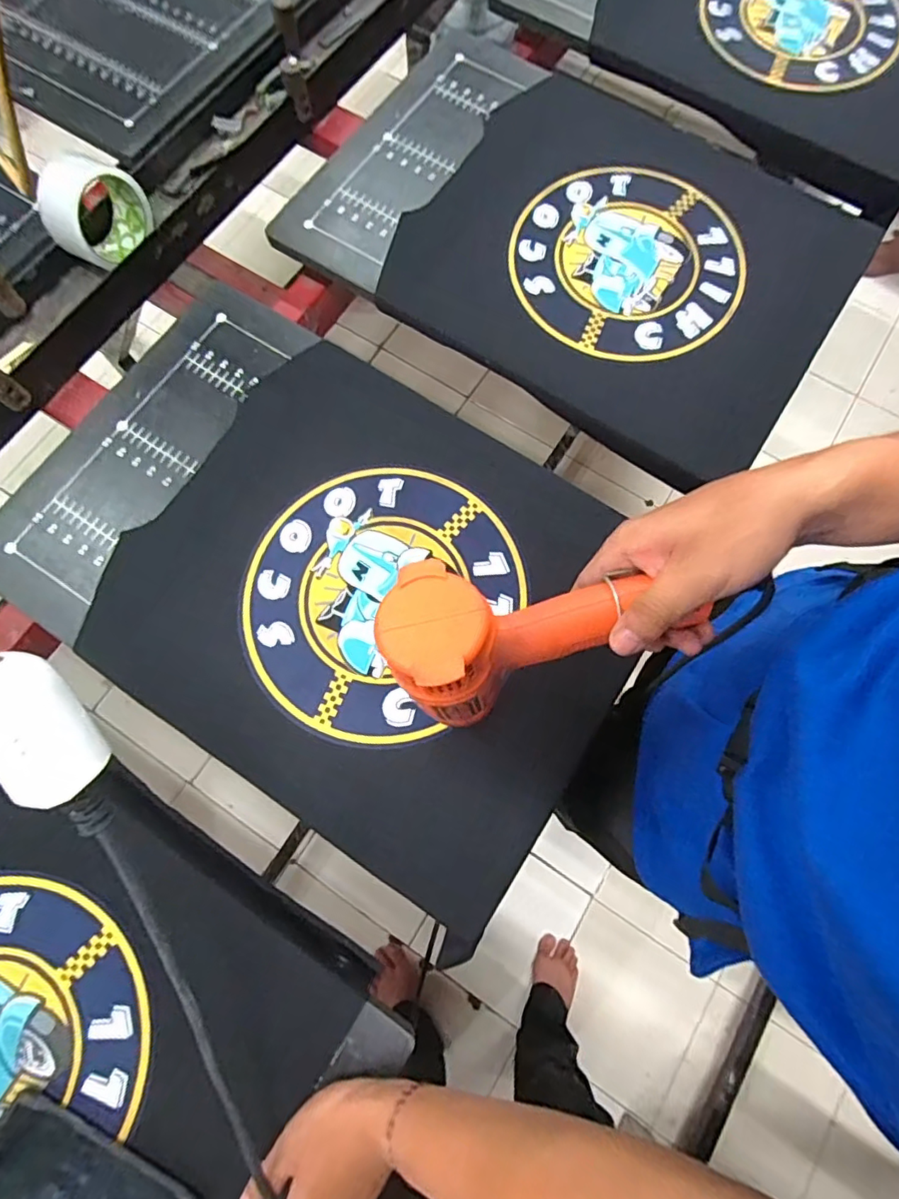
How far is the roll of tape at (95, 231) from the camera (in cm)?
58.9
